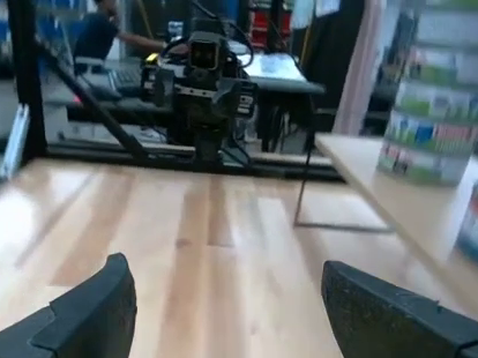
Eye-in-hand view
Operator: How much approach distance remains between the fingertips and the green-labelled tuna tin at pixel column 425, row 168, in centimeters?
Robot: 26.7 centimeters forward.
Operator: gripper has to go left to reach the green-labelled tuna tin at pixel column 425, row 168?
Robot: nope
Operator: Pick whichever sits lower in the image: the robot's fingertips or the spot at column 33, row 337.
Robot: The spot at column 33, row 337.
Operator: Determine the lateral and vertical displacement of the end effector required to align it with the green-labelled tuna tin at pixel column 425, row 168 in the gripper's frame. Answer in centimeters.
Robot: 21.5 centimeters right, then 3.4 centimeters down.
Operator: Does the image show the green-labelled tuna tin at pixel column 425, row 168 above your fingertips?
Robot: Yep.
